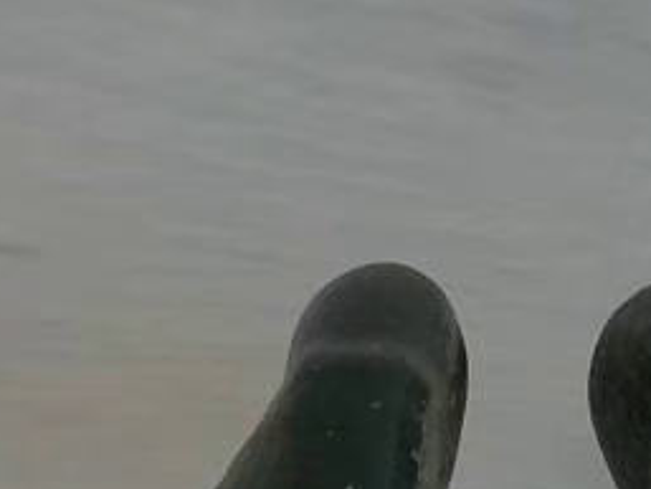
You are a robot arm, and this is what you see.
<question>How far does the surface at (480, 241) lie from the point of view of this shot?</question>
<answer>about 18.4 cm</answer>
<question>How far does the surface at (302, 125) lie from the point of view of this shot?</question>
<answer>about 17.9 cm</answer>
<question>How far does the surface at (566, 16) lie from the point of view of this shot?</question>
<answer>about 16.7 cm</answer>
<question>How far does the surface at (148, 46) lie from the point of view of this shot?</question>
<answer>about 17.7 cm</answer>
